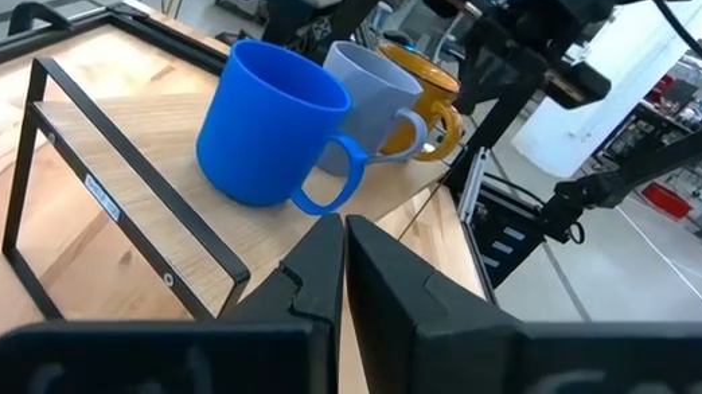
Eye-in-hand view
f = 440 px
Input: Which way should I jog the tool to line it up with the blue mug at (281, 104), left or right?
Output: left
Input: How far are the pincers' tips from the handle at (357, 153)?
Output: 16.0 cm
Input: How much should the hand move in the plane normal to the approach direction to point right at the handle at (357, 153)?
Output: 2.1 cm to the right, 3.4 cm down
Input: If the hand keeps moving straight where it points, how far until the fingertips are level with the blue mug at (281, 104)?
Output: 15.5 cm
